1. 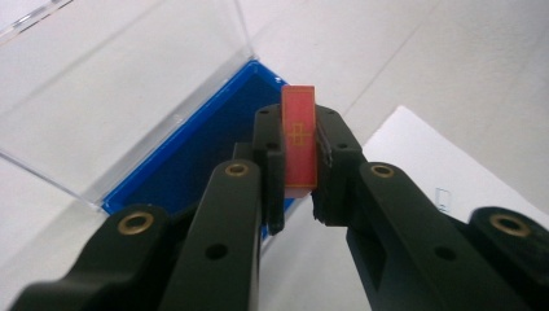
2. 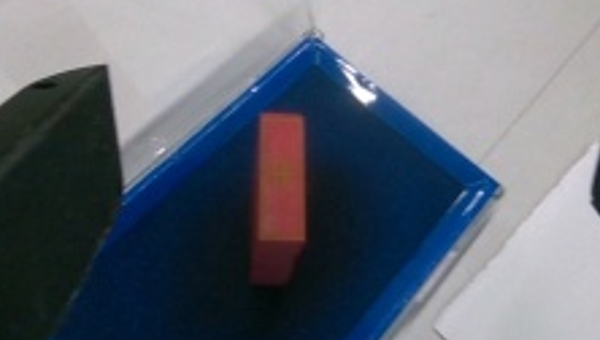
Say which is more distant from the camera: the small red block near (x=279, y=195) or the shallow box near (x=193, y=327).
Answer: The shallow box
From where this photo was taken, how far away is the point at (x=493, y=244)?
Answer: 197 mm
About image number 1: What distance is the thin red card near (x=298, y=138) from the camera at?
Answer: 103 mm
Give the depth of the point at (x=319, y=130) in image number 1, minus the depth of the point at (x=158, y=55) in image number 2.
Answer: -113 mm
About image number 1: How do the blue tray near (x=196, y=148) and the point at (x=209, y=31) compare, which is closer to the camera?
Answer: The blue tray near (x=196, y=148)
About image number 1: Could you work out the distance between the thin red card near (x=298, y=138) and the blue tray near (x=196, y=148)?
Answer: 88 mm
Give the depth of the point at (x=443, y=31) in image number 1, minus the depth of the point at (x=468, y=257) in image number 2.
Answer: 51 mm
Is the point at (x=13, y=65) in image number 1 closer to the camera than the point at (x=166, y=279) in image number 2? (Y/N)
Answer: N
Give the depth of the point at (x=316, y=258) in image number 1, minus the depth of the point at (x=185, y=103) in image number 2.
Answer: -35 mm
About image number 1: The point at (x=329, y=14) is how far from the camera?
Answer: 237 mm
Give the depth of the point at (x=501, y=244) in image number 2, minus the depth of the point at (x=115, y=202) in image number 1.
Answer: 44 mm
